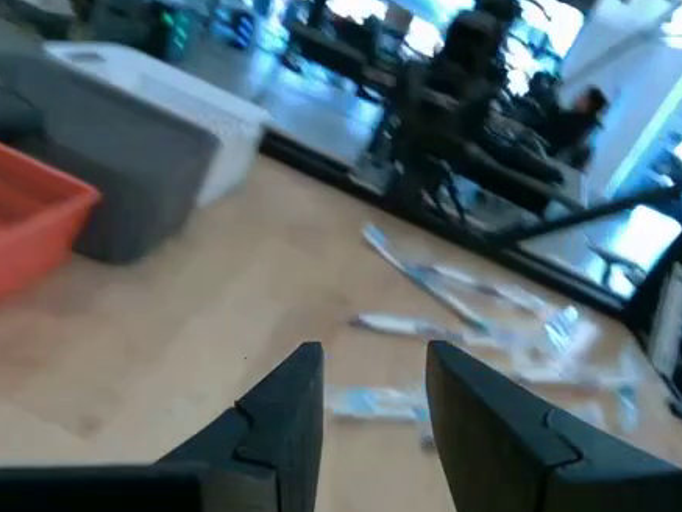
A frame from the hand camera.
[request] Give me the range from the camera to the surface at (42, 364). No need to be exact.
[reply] 26 centimetres
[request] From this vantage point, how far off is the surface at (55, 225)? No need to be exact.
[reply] 30 centimetres
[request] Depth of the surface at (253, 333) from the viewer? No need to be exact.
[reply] 36 centimetres
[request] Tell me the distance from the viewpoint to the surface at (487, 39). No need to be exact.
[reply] 53 centimetres
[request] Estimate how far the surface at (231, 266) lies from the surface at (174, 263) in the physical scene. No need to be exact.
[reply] 5 centimetres
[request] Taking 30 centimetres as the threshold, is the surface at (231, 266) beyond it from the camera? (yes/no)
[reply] yes
